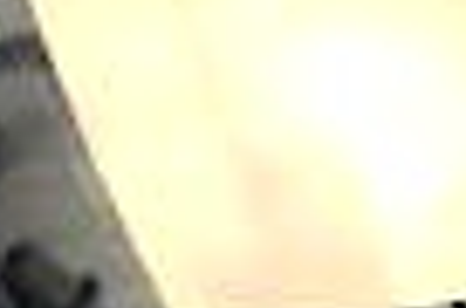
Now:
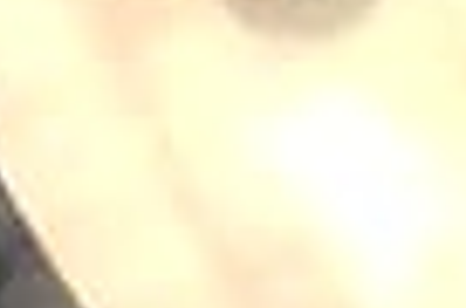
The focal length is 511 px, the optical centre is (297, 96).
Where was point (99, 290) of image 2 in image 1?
[126, 170]
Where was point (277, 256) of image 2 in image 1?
[312, 162]
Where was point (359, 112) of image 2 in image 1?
[424, 34]
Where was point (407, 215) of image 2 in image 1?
[449, 144]
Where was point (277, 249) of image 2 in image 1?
[314, 155]
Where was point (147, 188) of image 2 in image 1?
[196, 75]
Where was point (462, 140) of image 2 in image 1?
out of view
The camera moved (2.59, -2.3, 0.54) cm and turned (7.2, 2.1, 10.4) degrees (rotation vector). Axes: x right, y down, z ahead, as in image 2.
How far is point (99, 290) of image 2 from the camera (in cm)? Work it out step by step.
Match in image 1: (126, 170)
Lens distortion: too large to triangulate
Depth ≈ 42.2 cm
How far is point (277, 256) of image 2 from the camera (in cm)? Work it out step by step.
Match in image 1: (312, 162)
Lens distortion: too large to triangulate
Depth ≈ 36.7 cm
